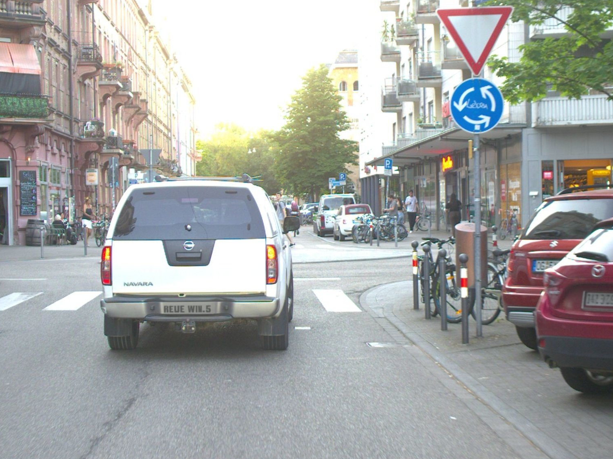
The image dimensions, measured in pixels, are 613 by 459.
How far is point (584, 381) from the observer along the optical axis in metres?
10.7

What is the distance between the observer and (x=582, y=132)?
42.9 metres

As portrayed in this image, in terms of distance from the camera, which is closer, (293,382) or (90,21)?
(293,382)

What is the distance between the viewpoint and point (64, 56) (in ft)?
182

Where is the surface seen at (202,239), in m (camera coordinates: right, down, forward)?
(-0.99, 0.09, 13.26)

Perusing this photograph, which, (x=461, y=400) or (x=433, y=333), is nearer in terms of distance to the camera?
(x=461, y=400)

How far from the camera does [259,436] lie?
9.10 meters

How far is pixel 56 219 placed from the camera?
163 feet

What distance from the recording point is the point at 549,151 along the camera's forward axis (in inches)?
1706

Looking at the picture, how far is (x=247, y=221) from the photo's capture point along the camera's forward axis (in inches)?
580

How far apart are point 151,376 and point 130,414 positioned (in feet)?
6.94

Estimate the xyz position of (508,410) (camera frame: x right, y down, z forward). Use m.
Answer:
(1.50, 1.34, 10.37)

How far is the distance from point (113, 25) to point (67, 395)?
214ft

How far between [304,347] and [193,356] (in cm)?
147

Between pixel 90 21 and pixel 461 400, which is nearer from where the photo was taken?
pixel 461 400

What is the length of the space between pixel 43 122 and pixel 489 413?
135ft

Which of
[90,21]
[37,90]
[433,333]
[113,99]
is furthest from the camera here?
[113,99]

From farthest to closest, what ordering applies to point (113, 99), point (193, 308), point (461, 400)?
point (113, 99) > point (193, 308) > point (461, 400)

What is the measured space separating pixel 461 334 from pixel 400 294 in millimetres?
6540

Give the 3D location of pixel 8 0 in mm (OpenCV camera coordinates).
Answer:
(-10368, -7914, 48215)

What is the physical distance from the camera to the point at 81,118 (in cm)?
5998

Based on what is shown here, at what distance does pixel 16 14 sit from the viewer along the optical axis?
4819 cm

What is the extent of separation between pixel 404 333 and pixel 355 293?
6293mm
